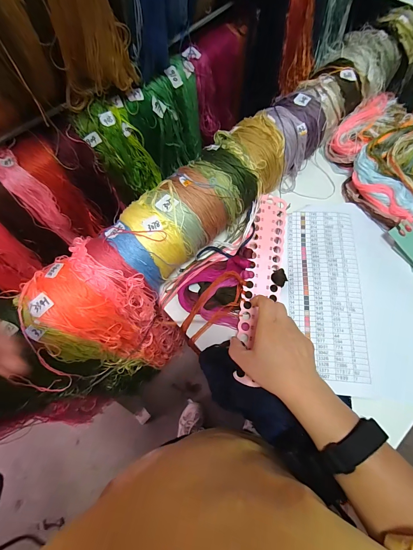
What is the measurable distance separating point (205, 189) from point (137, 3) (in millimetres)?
224

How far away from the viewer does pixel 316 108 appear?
453mm

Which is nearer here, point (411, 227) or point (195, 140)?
point (411, 227)

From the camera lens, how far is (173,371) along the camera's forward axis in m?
1.25

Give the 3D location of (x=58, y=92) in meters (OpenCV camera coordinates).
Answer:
(-0.191, -0.235, 0.353)

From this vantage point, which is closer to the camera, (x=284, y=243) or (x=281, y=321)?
(x=281, y=321)

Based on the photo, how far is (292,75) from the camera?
0.62 m

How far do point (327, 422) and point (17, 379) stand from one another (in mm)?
335

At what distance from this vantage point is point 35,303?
309 mm

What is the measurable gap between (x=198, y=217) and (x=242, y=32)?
350 millimetres

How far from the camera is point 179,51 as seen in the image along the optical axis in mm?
425

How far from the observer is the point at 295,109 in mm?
443

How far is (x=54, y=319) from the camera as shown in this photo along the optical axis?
31.4cm

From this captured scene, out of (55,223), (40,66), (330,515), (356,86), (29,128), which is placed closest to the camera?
(330,515)

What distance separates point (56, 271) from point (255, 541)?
0.32 meters

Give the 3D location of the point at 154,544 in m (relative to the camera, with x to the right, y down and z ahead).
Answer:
(-0.034, 0.177, 0.180)

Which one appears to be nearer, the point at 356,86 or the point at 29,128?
the point at 29,128

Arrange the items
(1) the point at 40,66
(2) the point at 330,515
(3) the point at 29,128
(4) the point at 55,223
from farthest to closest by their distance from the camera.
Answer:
(4) the point at 55,223 > (3) the point at 29,128 > (1) the point at 40,66 > (2) the point at 330,515

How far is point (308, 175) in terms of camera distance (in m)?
0.51

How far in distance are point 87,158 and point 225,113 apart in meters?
0.29

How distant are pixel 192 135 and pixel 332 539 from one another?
22.39 inches

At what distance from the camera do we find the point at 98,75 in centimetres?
34.1

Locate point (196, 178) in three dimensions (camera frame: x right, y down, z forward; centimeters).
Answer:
(-1.3, -13.4, 38.1)
